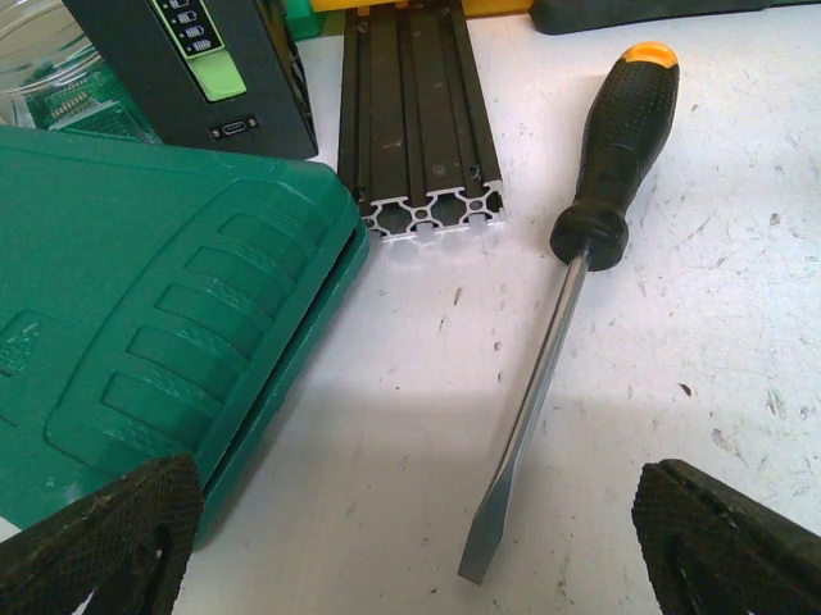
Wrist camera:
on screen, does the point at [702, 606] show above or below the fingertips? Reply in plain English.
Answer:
In the picture, the point at [702, 606] is below the fingertips.
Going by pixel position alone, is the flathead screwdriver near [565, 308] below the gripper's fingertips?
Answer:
No.
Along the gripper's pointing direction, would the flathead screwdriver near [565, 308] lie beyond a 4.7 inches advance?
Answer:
No.
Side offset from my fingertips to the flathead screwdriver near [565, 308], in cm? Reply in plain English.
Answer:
Relative to the jaws, the side-to-side position of the flathead screwdriver near [565, 308] is 4 centimeters to the right.
